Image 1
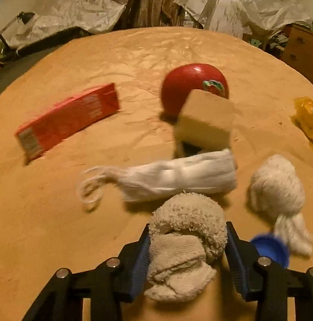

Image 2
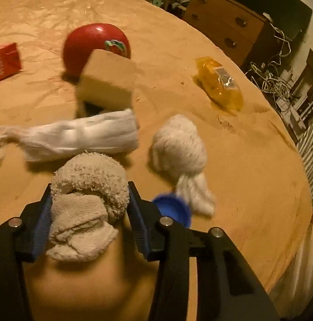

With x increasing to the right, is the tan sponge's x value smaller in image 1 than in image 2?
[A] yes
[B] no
[B]
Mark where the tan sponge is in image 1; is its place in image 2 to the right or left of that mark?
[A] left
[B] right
[A]
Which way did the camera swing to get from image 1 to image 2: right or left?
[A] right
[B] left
[A]
